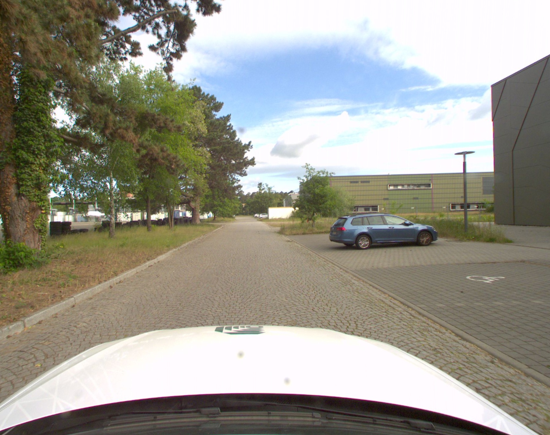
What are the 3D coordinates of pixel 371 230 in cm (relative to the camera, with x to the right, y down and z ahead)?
(396, 52, 1322)

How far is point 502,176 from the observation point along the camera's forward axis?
899 inches

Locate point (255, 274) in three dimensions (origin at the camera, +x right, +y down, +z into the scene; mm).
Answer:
(-532, 1427, 7557)

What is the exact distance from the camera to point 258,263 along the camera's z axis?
9202mm

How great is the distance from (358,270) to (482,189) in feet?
285

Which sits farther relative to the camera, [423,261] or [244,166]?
[244,166]

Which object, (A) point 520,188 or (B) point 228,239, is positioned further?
(A) point 520,188

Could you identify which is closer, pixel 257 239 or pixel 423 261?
pixel 423 261

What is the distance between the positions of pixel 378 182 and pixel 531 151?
5839 centimetres

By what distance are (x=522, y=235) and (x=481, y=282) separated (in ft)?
38.1

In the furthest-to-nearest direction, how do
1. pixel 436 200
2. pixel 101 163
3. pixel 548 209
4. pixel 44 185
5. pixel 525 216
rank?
1. pixel 436 200
2. pixel 525 216
3. pixel 548 209
4. pixel 101 163
5. pixel 44 185

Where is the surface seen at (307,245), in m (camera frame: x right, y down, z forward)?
(1.55, 1.40, 15.58)

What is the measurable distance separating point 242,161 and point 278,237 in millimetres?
14310

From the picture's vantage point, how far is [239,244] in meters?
15.5

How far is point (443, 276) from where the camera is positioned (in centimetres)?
776

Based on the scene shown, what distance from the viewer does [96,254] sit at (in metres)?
8.50

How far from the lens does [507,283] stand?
22.8ft

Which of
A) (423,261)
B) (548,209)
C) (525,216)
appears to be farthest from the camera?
(525,216)

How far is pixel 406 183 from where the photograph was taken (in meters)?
78.9

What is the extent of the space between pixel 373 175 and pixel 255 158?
160 feet

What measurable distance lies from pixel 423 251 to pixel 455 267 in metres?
2.96

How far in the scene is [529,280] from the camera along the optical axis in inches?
284

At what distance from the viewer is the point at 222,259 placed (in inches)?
395
